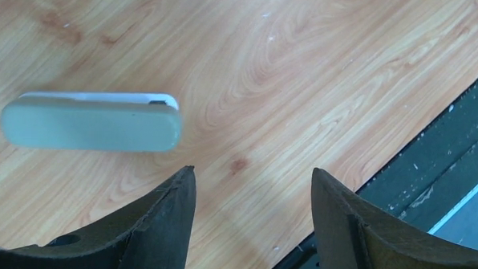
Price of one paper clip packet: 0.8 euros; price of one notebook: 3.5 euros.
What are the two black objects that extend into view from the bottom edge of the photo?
The fingers of a gripper.
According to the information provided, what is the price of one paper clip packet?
The price of one paper clip packet is 0.8 euros.
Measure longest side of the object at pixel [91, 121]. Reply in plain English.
The actual length of the object at pixel [91, 121] is close to 10.4 cm.
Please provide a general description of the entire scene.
A light wood-grain surface is viewed from above, with a rounded, elongated grey-green object with a pale upper part lying at the left. Two black gripper fingers enter from the bottom edge. A dark strip and a small blue area are visible beyond the surface at the lower right.
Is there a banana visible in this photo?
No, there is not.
